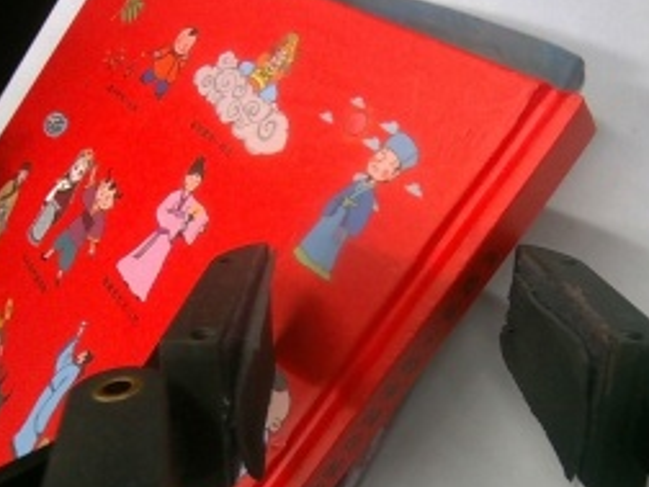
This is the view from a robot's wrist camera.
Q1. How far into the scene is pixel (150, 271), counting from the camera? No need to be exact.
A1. Its depth is about 6in.

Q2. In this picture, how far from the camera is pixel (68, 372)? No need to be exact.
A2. The depth is 6in.

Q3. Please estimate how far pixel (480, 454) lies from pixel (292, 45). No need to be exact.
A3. About 4in, straight-line.

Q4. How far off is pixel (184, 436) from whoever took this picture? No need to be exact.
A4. Pixel (184, 436) sits about 3in away.

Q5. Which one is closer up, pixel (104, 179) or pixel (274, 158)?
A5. Pixel (274, 158), by the look of it.

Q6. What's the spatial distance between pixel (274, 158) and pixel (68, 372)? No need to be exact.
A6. About 3in.

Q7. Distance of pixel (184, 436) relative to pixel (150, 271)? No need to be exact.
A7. Roughly 3in in a straight line.

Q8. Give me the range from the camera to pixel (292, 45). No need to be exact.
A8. Maybe 5in.

